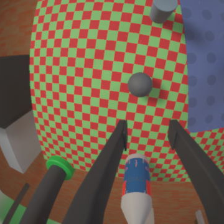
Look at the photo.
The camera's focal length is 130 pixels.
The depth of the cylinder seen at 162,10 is 12.5 centimeters.
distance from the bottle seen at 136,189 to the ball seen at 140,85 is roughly 18.3 centimeters
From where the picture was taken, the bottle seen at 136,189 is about 21.2 centimeters away.
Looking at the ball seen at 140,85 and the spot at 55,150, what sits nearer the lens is the ball seen at 140,85.
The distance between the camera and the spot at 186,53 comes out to 19.9 centimeters.
